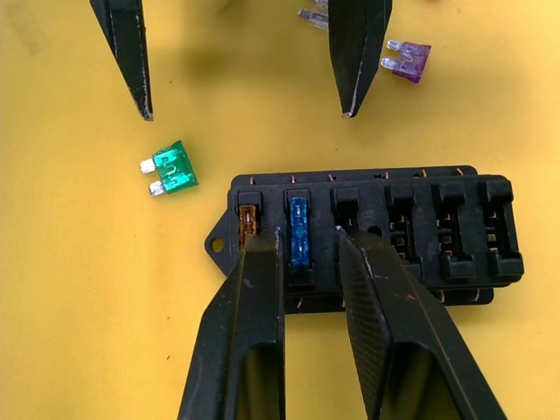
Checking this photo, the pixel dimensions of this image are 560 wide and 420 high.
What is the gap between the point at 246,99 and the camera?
138 millimetres

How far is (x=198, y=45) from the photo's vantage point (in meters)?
0.142

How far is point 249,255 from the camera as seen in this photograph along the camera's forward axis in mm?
86

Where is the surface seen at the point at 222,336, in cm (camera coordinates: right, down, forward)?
(-1.0, 2.3, 6.2)

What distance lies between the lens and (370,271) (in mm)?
70

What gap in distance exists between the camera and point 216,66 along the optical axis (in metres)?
0.140

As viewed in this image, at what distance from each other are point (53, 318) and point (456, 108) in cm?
17.6

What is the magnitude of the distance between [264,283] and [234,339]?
14mm

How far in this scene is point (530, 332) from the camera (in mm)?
125

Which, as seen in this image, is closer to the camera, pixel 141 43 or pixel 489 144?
pixel 141 43

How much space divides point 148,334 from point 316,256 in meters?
0.065

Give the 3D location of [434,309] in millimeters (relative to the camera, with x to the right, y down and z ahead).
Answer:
(30, 19, 65)

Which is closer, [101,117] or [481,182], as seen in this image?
[481,182]

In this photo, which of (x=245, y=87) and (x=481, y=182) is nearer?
(x=481, y=182)

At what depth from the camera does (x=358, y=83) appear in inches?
4.66

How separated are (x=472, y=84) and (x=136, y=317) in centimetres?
16.5

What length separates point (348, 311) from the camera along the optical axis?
0.304 feet

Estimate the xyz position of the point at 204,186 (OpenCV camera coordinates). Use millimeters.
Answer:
(-27, -8, 130)

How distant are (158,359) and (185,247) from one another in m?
0.039

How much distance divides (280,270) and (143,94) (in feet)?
0.233

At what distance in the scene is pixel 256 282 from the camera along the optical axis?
7.2 centimetres
